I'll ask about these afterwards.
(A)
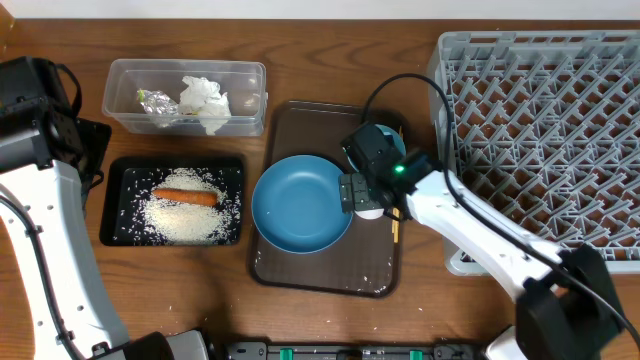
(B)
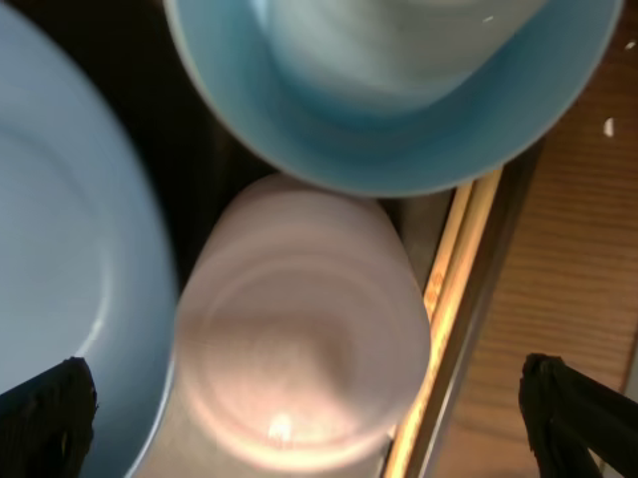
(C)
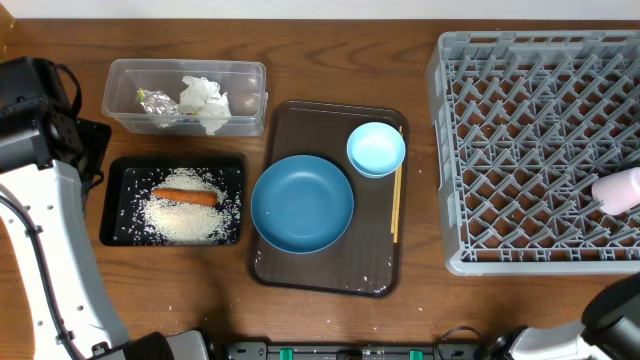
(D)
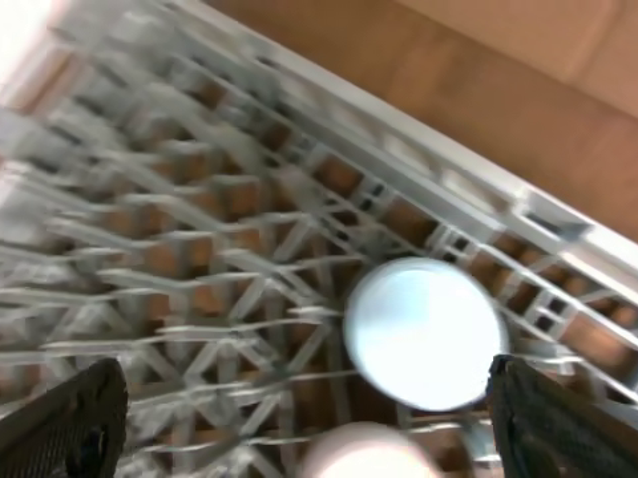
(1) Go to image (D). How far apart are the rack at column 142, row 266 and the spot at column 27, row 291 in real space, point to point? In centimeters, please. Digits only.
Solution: 9.9
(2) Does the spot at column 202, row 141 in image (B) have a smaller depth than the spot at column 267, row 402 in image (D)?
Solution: yes
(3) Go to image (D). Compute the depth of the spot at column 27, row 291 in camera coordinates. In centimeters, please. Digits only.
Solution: 33.2
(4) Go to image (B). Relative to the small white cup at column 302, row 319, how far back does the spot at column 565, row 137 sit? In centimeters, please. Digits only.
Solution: 7.9
